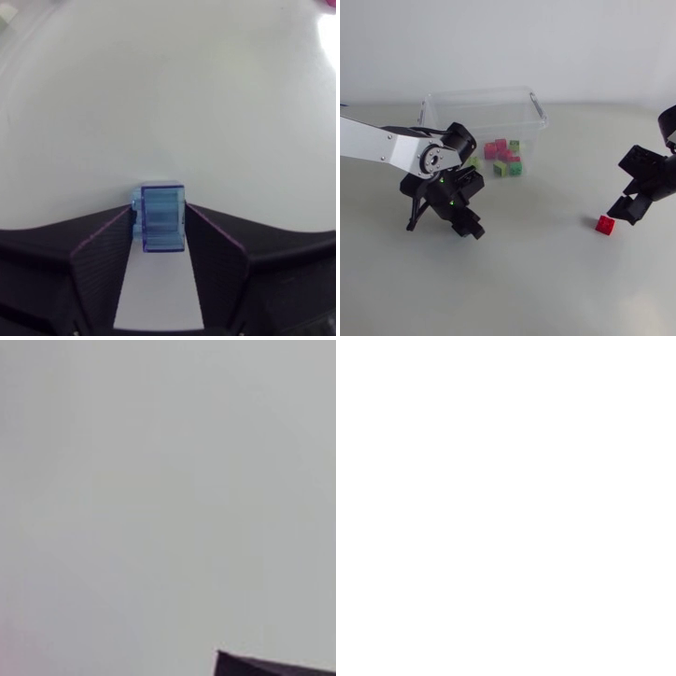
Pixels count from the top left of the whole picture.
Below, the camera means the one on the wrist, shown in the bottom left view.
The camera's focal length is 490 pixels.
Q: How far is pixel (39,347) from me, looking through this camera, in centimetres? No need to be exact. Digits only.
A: 19
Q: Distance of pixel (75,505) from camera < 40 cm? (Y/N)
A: Y
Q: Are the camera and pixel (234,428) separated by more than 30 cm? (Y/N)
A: N
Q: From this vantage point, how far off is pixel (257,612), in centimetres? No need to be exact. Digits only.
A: 18
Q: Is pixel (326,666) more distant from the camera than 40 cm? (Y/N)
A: N
